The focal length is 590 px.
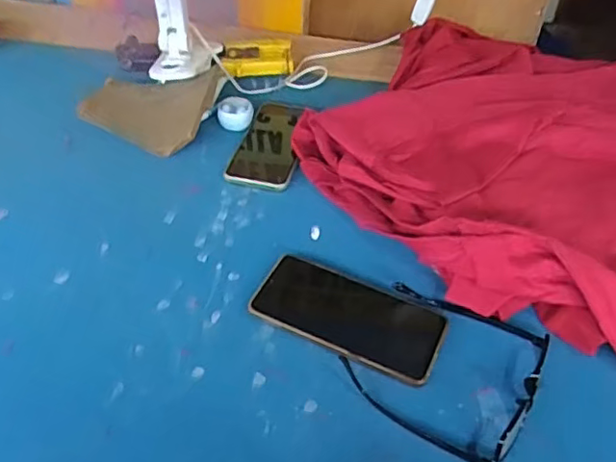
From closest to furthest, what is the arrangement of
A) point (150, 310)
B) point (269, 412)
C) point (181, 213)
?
1. point (269, 412)
2. point (150, 310)
3. point (181, 213)

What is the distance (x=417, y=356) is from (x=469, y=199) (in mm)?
175

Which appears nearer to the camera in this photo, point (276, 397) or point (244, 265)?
point (276, 397)

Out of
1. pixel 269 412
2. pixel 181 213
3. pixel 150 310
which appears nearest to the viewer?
pixel 269 412

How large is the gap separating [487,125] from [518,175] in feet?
0.283

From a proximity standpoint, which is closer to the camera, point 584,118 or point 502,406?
point 502,406

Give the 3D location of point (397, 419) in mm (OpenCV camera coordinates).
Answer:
(72, 153, 478)

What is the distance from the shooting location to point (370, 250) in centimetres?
61.1

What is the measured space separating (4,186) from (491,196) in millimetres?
539

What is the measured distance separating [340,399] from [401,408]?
0.051 meters

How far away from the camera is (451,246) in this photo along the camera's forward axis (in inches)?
21.52

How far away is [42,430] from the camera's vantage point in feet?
1.553

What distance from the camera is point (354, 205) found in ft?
2.110

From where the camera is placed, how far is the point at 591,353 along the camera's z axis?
1.693 feet

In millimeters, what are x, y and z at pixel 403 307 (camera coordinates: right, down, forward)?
(89, 71, 548)

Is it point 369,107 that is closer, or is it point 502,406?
point 502,406

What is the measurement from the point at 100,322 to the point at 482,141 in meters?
0.459

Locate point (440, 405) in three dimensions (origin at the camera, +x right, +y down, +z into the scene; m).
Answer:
(0.110, 0.145, 0.490)

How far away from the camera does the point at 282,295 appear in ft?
1.818

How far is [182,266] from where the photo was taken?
593 millimetres

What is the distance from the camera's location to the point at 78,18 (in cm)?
96.2

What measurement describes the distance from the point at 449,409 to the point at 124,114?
51.5cm

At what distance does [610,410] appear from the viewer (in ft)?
1.573
